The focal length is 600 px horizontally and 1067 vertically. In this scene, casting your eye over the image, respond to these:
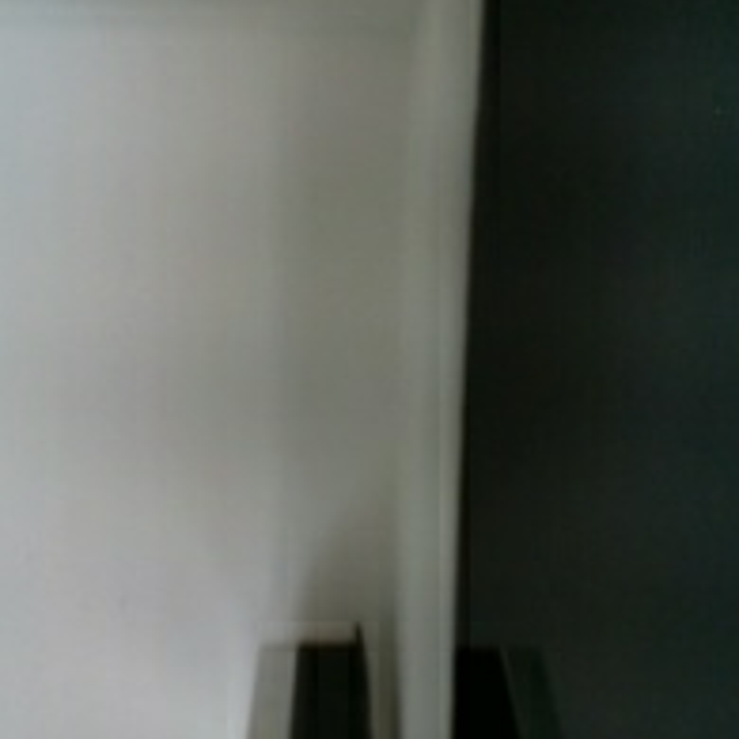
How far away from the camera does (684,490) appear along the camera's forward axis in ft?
0.608

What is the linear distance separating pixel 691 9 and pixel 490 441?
89 mm

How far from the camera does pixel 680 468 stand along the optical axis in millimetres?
185

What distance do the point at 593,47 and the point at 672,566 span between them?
92mm

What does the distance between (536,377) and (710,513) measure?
2.33 inches

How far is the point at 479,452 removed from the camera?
0.183 metres

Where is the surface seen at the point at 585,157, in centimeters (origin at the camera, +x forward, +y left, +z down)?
(17.5, -6.2, -3.5)

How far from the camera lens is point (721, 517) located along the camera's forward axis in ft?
0.612

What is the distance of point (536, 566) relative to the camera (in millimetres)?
187

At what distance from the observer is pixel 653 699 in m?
0.191

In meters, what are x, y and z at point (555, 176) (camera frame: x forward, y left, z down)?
(0.176, -0.054, -0.032)

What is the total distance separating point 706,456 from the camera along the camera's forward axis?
0.184 m

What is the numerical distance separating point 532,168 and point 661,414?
5.8cm

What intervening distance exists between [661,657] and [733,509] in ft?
0.110

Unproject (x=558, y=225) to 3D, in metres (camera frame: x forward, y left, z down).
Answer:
(0.177, -0.055, -0.024)

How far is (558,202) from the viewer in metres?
0.176

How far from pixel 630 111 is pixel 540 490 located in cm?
6.7

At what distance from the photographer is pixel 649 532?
18.6cm
